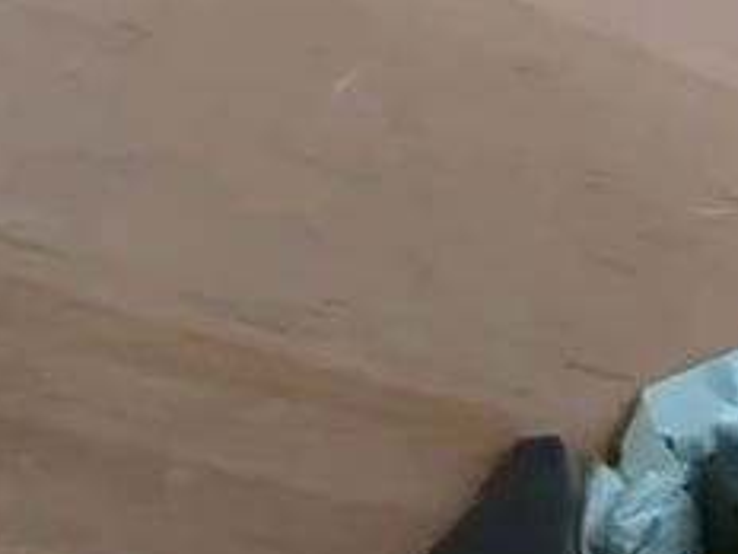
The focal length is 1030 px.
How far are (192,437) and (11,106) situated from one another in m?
0.03

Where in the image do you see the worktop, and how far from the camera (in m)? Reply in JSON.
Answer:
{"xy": [157, 119], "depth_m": 0.085}

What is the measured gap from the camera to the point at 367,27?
0.08 metres

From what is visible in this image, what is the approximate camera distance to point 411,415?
95mm

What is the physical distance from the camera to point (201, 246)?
89 mm

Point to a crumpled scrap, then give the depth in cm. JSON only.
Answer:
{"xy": [644, 533], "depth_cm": 9.6}

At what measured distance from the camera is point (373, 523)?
0.10 metres

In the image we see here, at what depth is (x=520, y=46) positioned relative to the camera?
0.09 meters

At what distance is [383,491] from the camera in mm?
97

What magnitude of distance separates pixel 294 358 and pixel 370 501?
0.053ft

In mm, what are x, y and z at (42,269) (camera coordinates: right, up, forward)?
(-26, 1, 89)

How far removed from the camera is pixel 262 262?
8.9 centimetres

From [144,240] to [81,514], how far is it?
1.03 inches

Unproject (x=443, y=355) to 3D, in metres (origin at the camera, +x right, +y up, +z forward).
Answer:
(0.007, -0.007, 0.093)

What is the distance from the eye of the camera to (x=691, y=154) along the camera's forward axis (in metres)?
0.09
